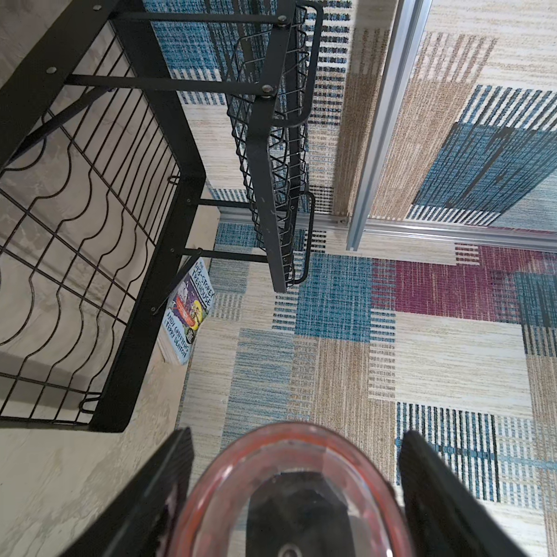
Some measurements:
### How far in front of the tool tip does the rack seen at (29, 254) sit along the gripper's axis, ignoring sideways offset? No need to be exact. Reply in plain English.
Ignoring sideways offset, the rack seen at (29, 254) is ahead of the fingertips along the approach axis by 22 cm.

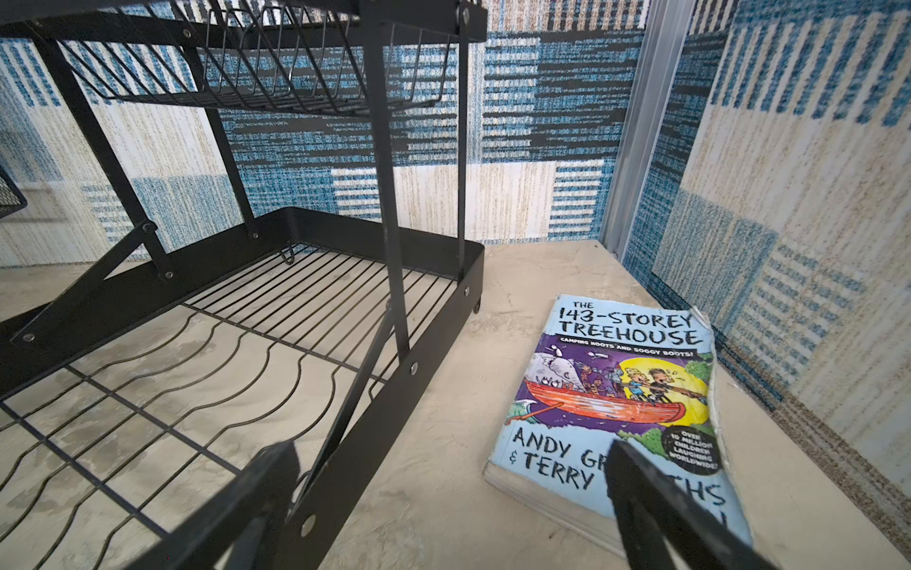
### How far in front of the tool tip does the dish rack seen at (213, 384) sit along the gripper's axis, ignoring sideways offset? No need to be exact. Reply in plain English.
Ignoring sideways offset, the dish rack seen at (213, 384) is ahead of the fingertips along the approach axis by 14 cm.

